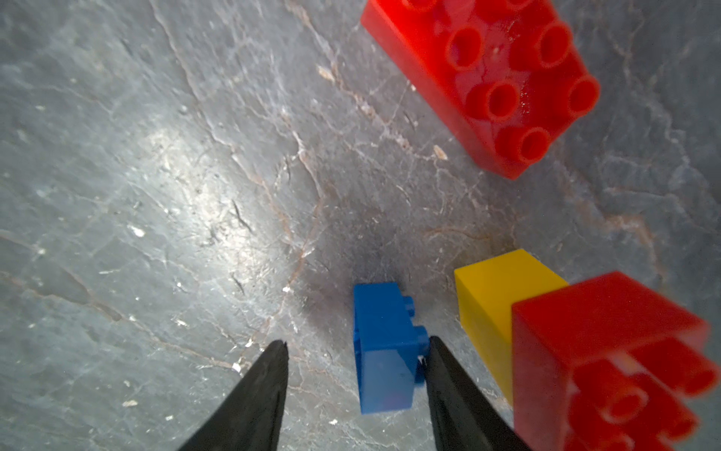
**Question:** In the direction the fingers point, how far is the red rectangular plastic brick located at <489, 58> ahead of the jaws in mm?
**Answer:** 14 mm

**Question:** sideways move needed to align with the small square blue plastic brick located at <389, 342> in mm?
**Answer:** right 11 mm

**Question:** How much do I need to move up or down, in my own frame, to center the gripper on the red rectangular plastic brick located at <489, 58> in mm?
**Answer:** up 93 mm

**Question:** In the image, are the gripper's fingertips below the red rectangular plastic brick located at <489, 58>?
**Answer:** yes

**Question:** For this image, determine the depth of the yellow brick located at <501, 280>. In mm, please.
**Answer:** 100 mm

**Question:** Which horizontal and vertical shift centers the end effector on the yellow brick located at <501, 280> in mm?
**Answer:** right 57 mm, up 23 mm

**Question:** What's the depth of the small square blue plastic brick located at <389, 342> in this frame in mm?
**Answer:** 83 mm

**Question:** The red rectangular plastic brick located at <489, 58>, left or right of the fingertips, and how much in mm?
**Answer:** right 34 mm

